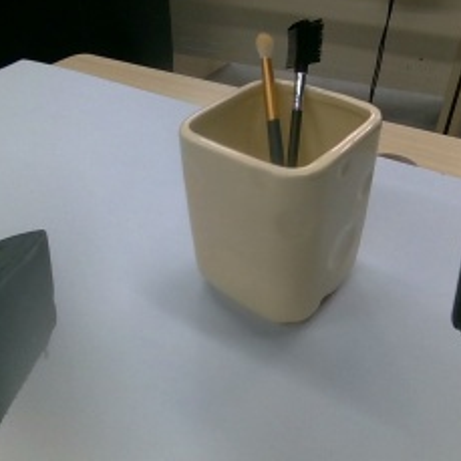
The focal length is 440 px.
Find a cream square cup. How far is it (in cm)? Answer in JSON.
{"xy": [276, 214], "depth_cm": 19.7}
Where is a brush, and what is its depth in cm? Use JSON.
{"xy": [304, 31], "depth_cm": 24.3}
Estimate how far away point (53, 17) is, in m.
1.034
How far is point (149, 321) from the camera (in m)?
0.266
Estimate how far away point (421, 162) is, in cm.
41.0
